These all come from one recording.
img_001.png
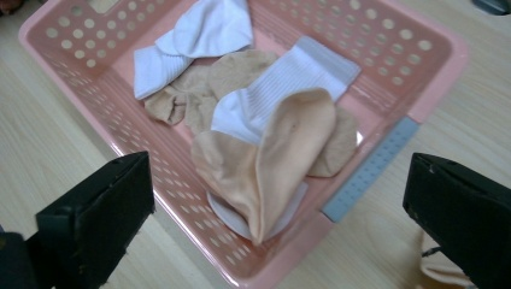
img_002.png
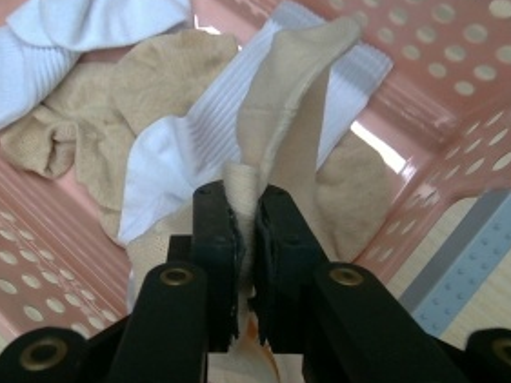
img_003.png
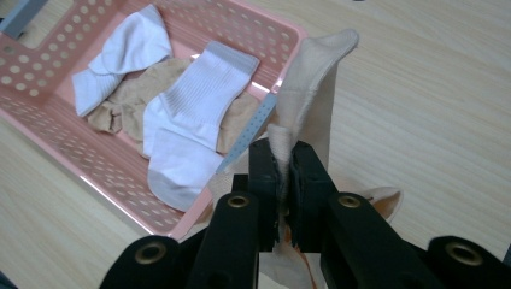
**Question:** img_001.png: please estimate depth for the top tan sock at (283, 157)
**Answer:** ~21.1 centimeters

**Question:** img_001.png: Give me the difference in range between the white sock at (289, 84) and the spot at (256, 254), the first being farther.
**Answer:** ~4.1 centimeters

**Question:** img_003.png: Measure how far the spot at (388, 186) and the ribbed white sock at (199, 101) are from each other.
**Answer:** ~21.8 centimeters

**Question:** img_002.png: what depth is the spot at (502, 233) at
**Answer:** ~13.1 centimeters

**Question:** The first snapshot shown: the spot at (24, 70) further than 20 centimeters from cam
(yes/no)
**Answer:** Yes

